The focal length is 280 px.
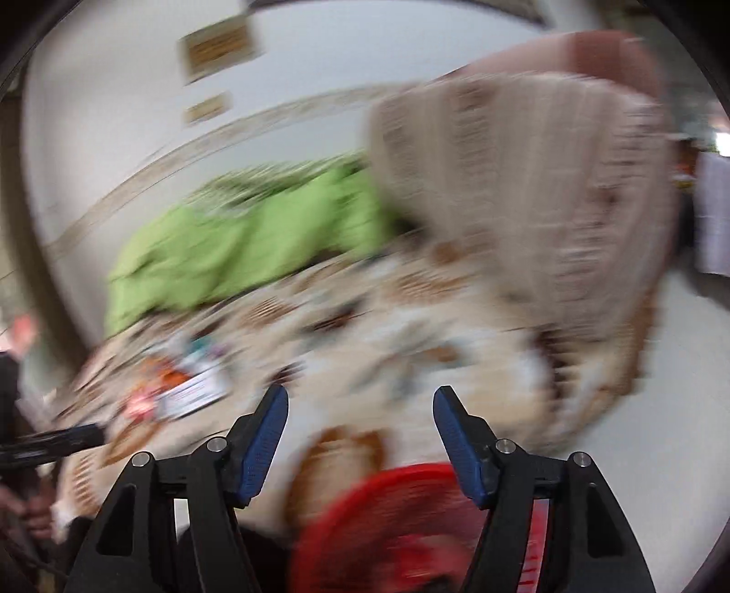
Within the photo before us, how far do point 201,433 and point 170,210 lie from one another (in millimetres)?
831

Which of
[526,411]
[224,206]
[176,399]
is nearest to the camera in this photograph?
[526,411]

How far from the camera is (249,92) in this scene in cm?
79.4

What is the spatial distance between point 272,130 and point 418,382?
107.3 centimetres

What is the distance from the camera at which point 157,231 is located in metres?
0.726

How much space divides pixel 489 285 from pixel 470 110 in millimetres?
311

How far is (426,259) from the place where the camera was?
0.640 m

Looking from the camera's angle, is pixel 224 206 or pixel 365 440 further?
pixel 224 206

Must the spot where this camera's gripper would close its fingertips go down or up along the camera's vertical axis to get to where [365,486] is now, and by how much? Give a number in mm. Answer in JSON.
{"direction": "down", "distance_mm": 122}

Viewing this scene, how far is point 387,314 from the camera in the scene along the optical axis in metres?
0.482

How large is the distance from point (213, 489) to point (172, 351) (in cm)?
54.5

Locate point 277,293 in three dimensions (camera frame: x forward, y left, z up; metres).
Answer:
(0.700, 0.212, 0.054)

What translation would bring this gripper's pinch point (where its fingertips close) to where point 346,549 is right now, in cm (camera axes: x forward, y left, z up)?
(6.4, 1.4, -18.3)

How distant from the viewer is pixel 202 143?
834 millimetres

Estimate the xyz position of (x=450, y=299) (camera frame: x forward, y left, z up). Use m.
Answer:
(0.474, -0.158, 0.027)

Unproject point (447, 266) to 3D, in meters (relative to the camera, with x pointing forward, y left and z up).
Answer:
(0.584, -0.190, 0.104)

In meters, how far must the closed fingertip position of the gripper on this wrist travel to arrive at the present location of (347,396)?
0.223

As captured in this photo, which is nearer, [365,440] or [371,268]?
[365,440]

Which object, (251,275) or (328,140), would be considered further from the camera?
(328,140)

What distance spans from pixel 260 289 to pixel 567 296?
0.727 meters

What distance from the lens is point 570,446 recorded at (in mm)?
249

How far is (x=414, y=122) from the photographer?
0.469 m

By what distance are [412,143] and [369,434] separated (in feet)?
1.816

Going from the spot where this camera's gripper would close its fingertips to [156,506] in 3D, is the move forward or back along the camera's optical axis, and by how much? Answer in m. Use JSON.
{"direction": "back", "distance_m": 0.083}

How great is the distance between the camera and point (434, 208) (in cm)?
56.3

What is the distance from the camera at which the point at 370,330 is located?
45.5cm

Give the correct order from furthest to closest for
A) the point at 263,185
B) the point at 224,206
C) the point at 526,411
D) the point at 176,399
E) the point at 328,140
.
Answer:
1. the point at 328,140
2. the point at 263,185
3. the point at 224,206
4. the point at 176,399
5. the point at 526,411
